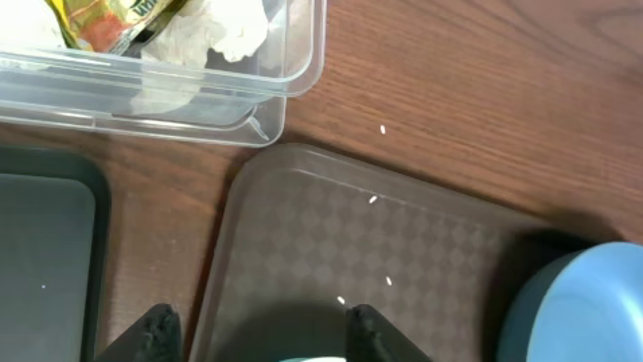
Based on the image, should the gripper go right or left to steer clear of the brown tray seen at 318,241?
Options: left | right
-> left
In the wrist camera image, does the brown tray seen at 318,241 need to be moved right or left to be at the bowl seen at 593,346?
Options: left | right
-> right
In the image, does the bowl seen at 593,346 appear up or down from the brown tray seen at 318,241?
Options: up | down
-> down
